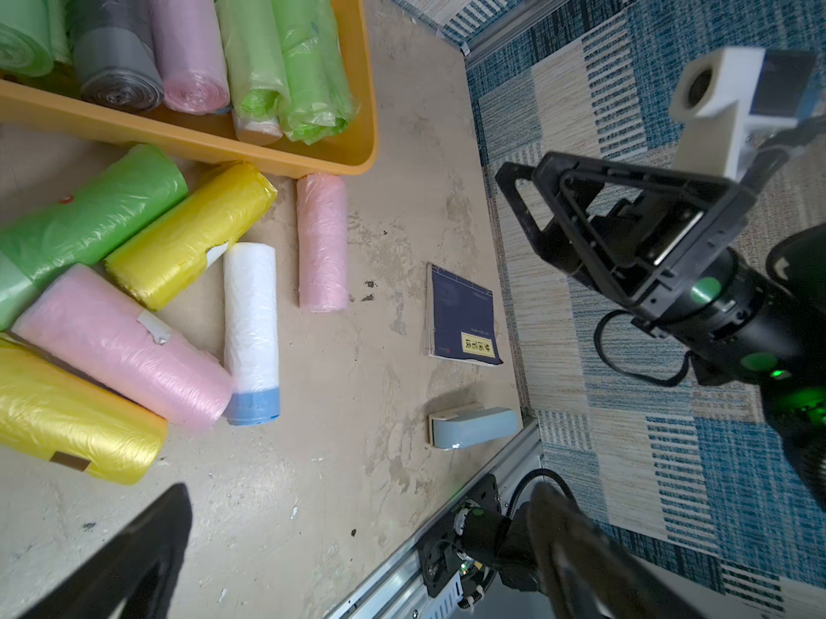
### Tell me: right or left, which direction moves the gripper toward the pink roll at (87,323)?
Left.

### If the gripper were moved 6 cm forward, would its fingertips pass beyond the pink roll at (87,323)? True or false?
False.

